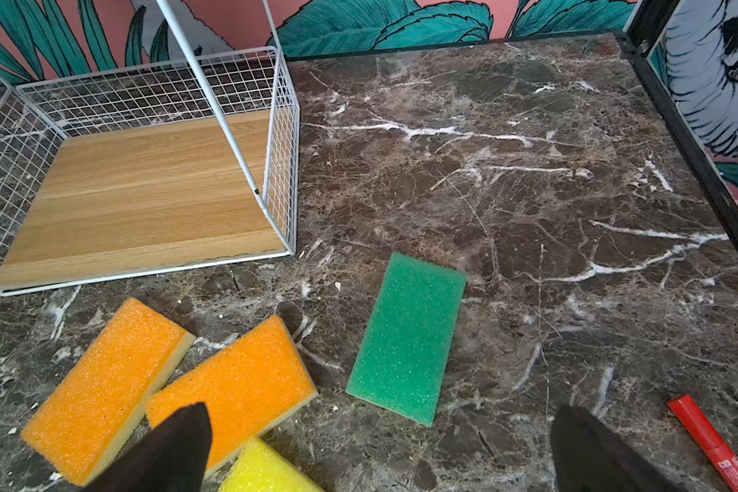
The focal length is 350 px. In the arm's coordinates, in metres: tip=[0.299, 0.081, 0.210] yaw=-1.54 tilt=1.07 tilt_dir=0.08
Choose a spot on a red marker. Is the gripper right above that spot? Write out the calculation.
Red marker: pixel (721, 461)
Spot straight below the gripper: (401, 462)
Error right in the picture: about 0.213 m
Error up in the picture: about -0.004 m
Picture right, in the arm's axes = (cos(yaw), sin(yaw)) = (cos(-1.54), sin(-1.54)) = (0.031, -1.000)
Picture up, in the arm's axes = (-sin(yaw), cos(yaw)) = (1.000, 0.031)
Move = error right * picture right + error up * picture up = 0.213 * (0.031, -1.000) + (-0.004) * (1.000, 0.031) = (0.003, -0.213) m
Target = tip + move = (0.299, 0.081) + (0.003, -0.213) = (0.302, -0.132) m
Length of the move = sqrt(0.003^2 + (-0.213)^2) = 0.213 m
Lined up (within 0.02 m)? 0.213 >= 0.02, so no
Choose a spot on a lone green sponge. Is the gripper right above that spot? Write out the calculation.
Lone green sponge: pixel (406, 335)
Spot straight below the gripper: (401, 462)
Error right in the picture: about 0.008 m
Error up in the picture: about 0.081 m
Picture right, in the arm's axes = (cos(yaw), sin(yaw)) = (cos(-1.54), sin(-1.54)) = (0.031, -1.000)
Picture up, in the arm's axes = (-sin(yaw), cos(yaw)) = (1.000, 0.031)
Move = error right * picture right + error up * picture up = 0.008 * (0.031, -1.000) + 0.081 * (1.000, 0.031) = (0.081, -0.005) m
Target = tip + move = (0.299, 0.081) + (0.081, -0.005) = (0.380, 0.076) m
Length of the move = sqrt(0.081^2 + (-0.005)^2) = 0.081 m
Lined up (within 0.02 m)? 0.081 >= 0.02, so no
